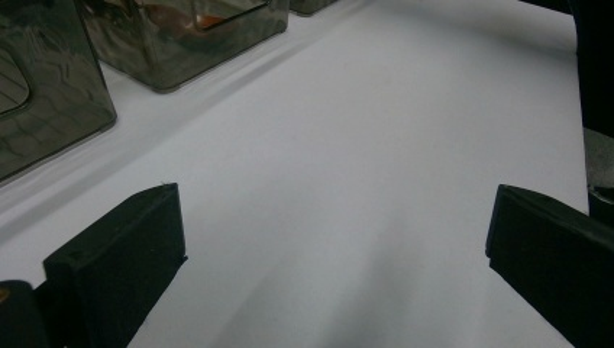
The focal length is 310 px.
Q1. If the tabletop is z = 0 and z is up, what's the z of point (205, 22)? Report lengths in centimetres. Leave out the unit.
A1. 3.7

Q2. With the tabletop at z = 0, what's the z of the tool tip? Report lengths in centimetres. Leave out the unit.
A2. 4.6

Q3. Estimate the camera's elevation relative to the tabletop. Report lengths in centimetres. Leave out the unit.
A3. 13.2

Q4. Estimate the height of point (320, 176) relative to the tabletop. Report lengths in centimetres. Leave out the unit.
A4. 0.0

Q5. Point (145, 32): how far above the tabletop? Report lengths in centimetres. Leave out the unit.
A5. 4.2

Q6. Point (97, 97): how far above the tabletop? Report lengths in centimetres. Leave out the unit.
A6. 2.2

